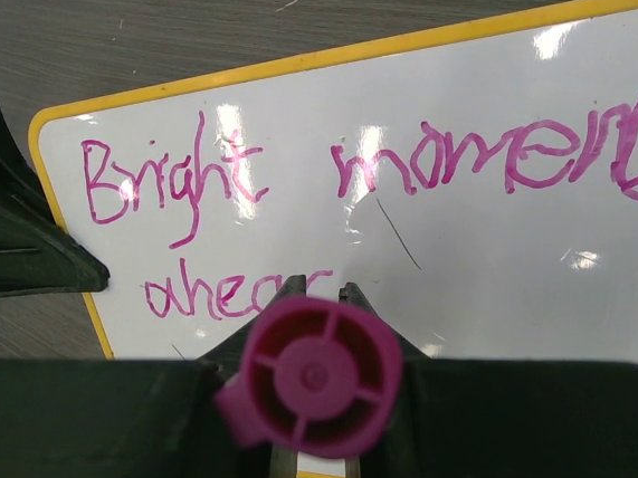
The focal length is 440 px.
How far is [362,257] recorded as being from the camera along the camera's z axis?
0.179 m

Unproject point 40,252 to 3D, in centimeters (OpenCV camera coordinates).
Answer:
(-14.2, 0.7, 22.5)

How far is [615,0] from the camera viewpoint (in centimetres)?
12.4

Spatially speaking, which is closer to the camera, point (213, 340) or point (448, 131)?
point (448, 131)

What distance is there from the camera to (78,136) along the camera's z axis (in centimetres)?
20.6

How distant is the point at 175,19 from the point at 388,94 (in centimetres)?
33.1

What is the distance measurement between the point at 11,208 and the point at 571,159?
0.249 metres

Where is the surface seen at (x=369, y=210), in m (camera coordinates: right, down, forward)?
(0.020, -0.011, 0.171)

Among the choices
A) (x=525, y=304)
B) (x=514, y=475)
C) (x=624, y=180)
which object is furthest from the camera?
(x=525, y=304)

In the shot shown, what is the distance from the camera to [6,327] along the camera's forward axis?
1.251 ft

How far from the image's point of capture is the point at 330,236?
181 mm

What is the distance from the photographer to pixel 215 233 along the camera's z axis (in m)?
0.200

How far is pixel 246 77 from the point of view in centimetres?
17.0

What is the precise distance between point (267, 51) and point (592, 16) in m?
0.272

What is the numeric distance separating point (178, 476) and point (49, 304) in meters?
0.398

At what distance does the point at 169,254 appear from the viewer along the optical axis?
21.3cm

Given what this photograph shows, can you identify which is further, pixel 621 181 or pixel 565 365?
pixel 621 181
